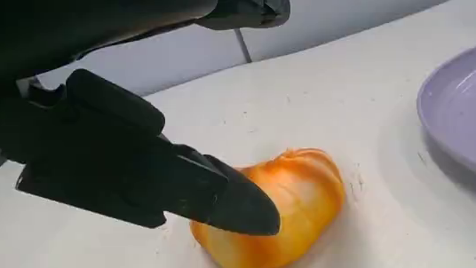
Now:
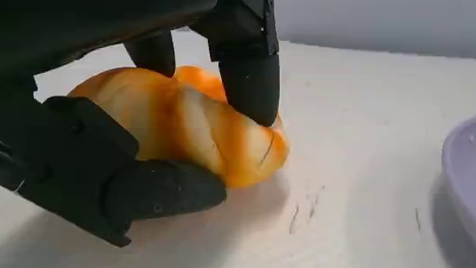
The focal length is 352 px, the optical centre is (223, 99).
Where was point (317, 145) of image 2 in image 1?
[337, 136]
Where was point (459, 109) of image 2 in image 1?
[416, 66]
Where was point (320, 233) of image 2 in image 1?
[371, 194]
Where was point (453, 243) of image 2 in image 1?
[448, 164]
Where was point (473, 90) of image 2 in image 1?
[420, 44]
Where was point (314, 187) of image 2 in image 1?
[352, 167]
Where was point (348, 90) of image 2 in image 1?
[335, 83]
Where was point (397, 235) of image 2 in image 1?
[415, 174]
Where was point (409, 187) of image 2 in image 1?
[409, 140]
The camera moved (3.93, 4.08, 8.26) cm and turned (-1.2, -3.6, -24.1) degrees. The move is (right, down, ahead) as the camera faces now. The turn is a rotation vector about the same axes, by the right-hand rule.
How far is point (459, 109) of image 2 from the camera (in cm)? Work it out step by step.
Same point in image 1: (416, 66)
Lens distortion: small
Without the rotation = (416, 66) rotated by (1.2, 3.6, 24.1) degrees = (443, 147)
Parallax in y = 147 − 109 = 38 px
Pixels from centre = 147 − 99 = 48 px
Depth = (focal length × move down − pixels from centre × move ahead) / parallax = (352 × 4.08 − 48 × 8.26) / 38 = (1436.16 − 396.48) / 38 = 1039.68 / 38 = 27.4 cm
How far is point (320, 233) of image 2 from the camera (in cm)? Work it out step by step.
Same point in image 1: (371, 194)
Lens distortion: small
Without the rotation = (371, 194) rotated by (1.2, 3.6, 24.1) degrees = (344, 246)
Parallax in x = 344 − 320 = 24 px
Pixels from centre = 344 − 223 = 121 px
Depth = (focal length × move right − pixels from centre × move ahead) / parallax = (352 × 3.93 − 121 × 8.26) / 24 = (1383.36 − 999.46) / 24 = 383.9 / 24 = 16.0 cm
